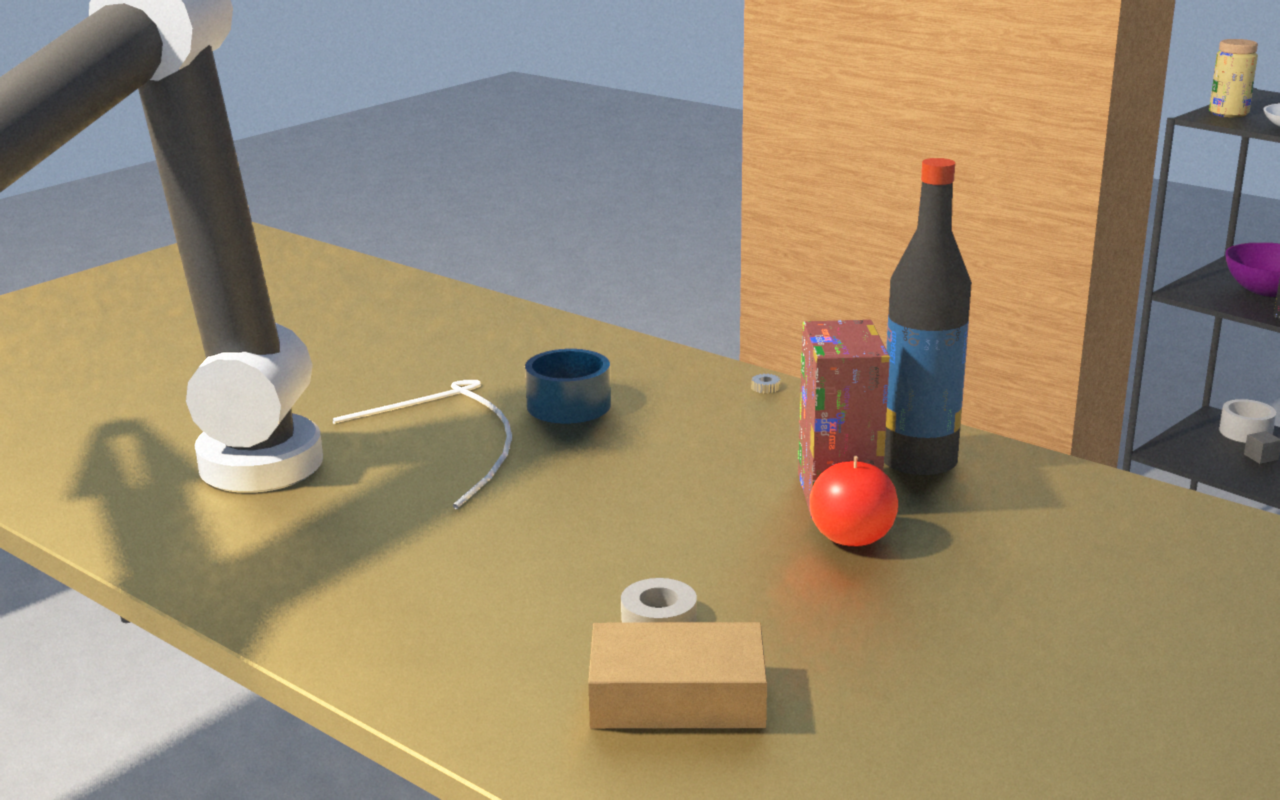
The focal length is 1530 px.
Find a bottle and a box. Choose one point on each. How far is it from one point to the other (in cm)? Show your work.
Bottle: pixel (928, 335), depth ≈ 142.6 cm
Box: pixel (841, 397), depth ≈ 136.0 cm
Gap in the image plane ≈ 10.7 cm
Depth gap = 142.6 - 136.0 = 6.6 cm
Straight-line distance = sqrt(gap in the image plane^2 + depth gap^2) = sqrt(10.7^2 + 6.6^2) = 12.6 cm
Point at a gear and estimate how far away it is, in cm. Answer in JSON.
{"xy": [765, 383], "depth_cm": 166.9}
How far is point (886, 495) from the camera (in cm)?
132.9
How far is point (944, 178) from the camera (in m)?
1.389
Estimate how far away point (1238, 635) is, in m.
1.219
